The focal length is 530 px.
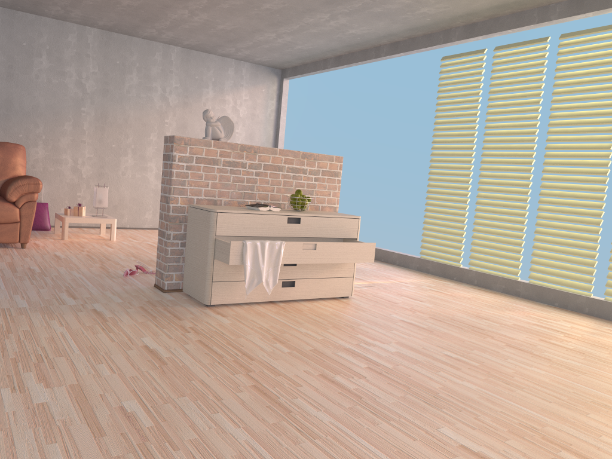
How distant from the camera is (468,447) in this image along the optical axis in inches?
69.3

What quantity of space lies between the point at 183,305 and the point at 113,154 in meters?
4.15

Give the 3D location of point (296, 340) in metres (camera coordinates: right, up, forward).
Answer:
(-0.05, -0.58, 2.78)

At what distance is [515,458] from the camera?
67.5 inches

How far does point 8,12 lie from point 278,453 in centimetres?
629

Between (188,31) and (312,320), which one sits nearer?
(312,320)

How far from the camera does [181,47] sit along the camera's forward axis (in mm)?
7115

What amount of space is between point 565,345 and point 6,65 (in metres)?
6.27

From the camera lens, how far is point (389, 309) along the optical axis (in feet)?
12.1

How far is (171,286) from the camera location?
3.61 m

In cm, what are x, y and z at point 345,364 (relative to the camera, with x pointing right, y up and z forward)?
(19, -63, 247)

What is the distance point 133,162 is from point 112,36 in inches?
62.1

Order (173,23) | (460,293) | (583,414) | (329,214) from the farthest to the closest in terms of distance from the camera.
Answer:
(173,23), (460,293), (329,214), (583,414)

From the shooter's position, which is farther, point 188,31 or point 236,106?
point 236,106

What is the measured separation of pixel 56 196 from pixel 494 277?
16.8 feet

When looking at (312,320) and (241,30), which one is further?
(241,30)

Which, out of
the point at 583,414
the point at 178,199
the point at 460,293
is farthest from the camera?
the point at 460,293

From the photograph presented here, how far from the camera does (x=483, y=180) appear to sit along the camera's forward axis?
16.3 feet

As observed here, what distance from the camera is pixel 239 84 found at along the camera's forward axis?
7.64 meters

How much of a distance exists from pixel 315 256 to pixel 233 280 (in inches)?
21.6

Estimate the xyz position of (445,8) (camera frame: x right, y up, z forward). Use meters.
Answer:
(1.24, 1.97, 4.71)

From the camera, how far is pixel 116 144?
681cm

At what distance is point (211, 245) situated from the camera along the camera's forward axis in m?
3.25
